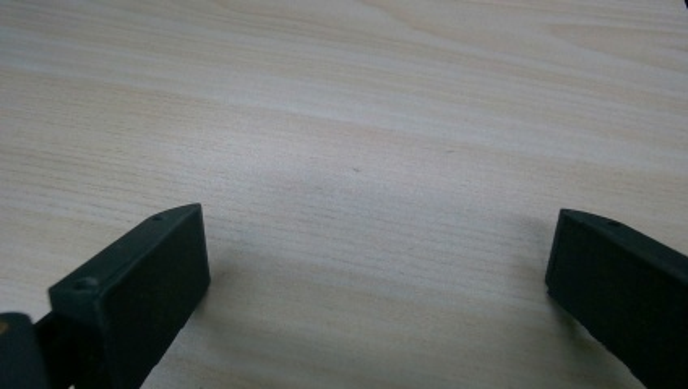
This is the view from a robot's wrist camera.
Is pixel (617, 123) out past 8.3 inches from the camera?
no

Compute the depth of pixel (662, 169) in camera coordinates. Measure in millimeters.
79 millimeters

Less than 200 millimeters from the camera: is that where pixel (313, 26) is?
yes

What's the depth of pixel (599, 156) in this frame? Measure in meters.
0.081 meters

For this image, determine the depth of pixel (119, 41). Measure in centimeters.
9.9 centimeters

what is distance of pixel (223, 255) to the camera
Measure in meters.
0.069 meters

